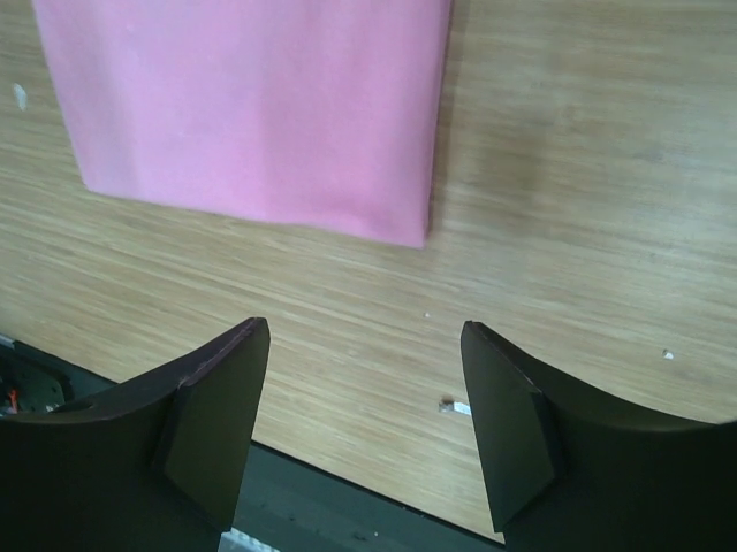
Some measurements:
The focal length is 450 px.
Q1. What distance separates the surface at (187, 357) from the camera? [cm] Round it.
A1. 10 cm

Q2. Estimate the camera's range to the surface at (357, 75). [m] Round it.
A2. 0.20 m

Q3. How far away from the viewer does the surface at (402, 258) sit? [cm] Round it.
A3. 23 cm

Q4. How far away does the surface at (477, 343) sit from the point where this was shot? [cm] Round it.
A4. 13 cm

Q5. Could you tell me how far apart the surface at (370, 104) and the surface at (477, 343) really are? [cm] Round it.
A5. 13 cm

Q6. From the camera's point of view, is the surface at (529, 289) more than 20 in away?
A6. no

